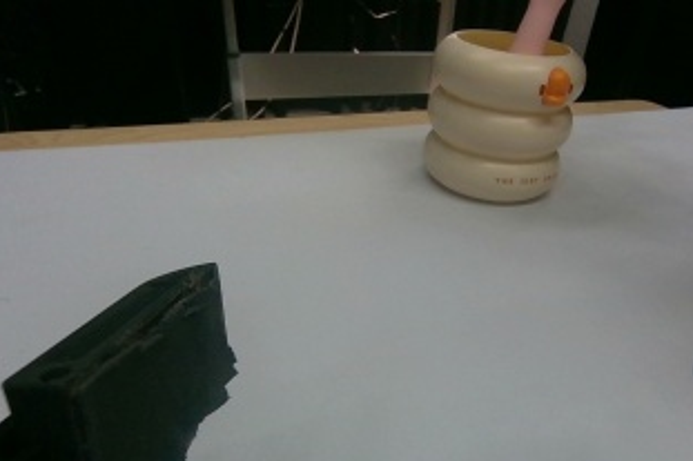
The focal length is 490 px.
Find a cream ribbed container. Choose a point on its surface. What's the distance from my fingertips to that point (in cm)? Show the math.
Where the fingertips would meet: at (457, 299), depth ~ 11.4 cm
Cream ribbed container: at (504, 94), depth ~ 29.6 cm
Forward = object depth - fingertip depth = 29.6 - 11.4 = 18.2 cm
Right of the fingertips ~ 4.4 cm
Down from the fingertips ~ -11.4 cm
Straight-line distance = sqrt(forward**2 + right**2 + down**2) = sqrt(18.2**2 + 4.4**2 + (-11.4)**2) = 21.9 cm
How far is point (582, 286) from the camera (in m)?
0.272
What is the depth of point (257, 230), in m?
0.286
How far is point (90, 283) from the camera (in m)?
0.233
